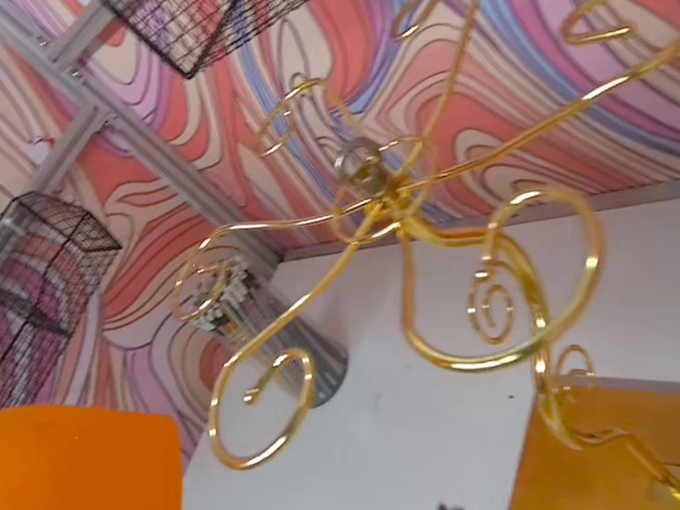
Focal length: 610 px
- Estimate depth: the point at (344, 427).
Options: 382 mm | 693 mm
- 693 mm
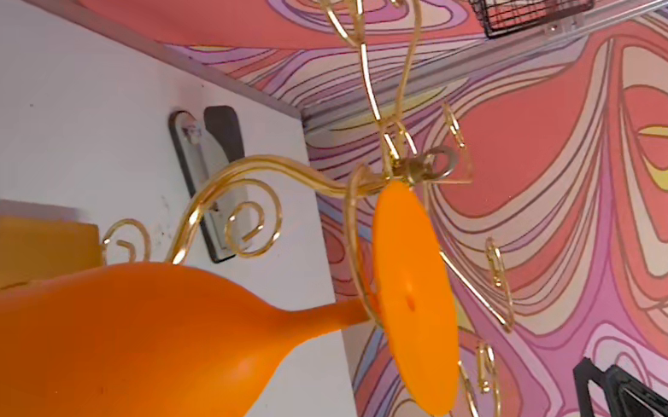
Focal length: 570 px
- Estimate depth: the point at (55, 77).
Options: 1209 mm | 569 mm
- 569 mm
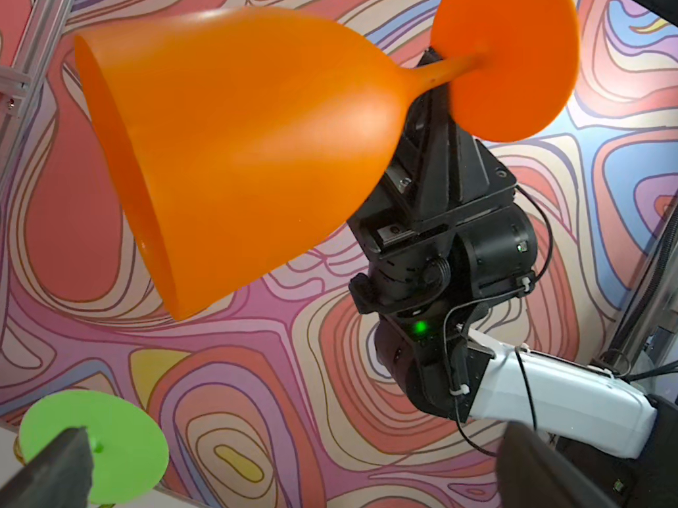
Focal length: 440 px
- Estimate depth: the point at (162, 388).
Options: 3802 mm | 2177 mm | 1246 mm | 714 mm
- 714 mm
